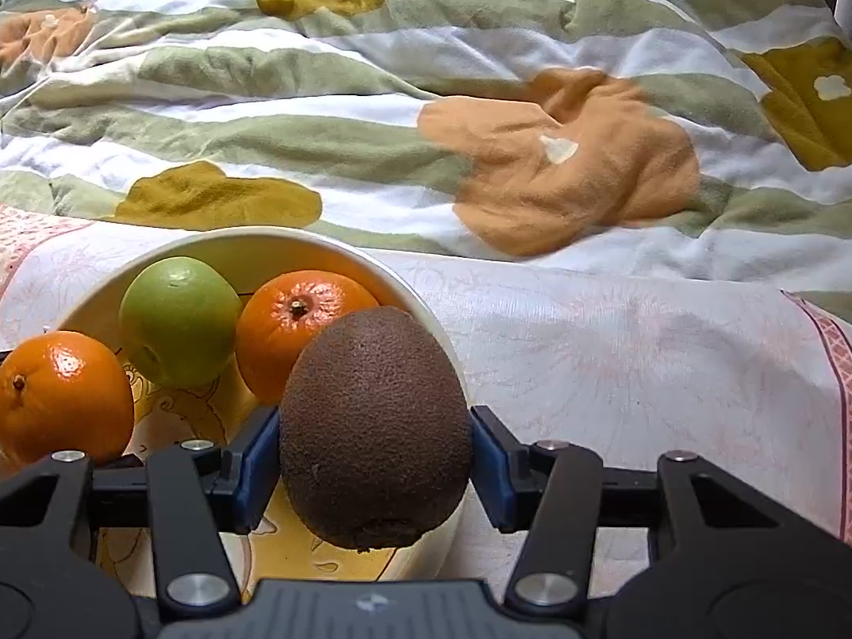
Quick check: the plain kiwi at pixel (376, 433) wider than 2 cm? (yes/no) Yes
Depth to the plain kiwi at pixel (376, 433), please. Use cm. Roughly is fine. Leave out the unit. 11
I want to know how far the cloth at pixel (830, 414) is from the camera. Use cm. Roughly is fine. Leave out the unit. 19
